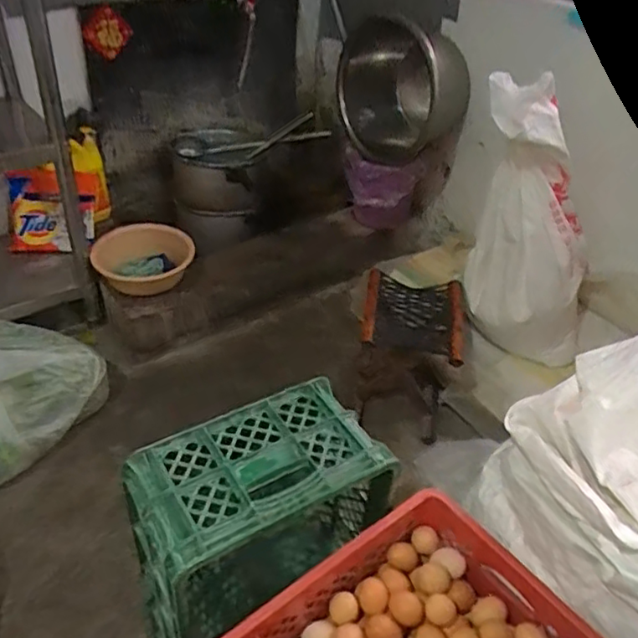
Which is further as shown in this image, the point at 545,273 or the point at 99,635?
the point at 545,273

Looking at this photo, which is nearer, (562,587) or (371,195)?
(562,587)

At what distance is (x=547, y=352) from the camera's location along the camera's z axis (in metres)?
1.653

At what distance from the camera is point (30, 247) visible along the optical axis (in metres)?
1.917

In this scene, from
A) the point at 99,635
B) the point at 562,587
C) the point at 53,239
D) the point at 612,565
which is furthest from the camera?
the point at 53,239

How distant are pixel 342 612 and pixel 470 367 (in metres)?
0.995

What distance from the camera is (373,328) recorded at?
4.861 ft

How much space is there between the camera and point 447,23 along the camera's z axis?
198.6 cm

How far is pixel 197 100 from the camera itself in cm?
218.1

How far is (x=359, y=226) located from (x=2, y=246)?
3.789 ft

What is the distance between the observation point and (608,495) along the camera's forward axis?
28.53 inches

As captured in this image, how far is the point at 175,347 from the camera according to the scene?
1.898 m

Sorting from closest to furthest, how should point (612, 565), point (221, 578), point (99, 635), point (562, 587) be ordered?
point (612, 565) → point (562, 587) → point (221, 578) → point (99, 635)

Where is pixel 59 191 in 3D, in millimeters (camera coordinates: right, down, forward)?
(-754, -370, 1759)

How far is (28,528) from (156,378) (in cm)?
56.1

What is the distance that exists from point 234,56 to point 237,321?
37.85 inches

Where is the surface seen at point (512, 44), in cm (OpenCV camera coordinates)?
(57.0, -80.6, 178.3)

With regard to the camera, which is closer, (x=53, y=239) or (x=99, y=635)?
(x=99, y=635)

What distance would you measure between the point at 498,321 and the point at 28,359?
1.197 meters

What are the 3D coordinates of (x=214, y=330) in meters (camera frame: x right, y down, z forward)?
(-0.332, 0.036, 1.932)

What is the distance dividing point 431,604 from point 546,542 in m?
0.176

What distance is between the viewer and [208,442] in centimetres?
81.2

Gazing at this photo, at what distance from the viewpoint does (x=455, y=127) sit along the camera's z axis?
6.664ft
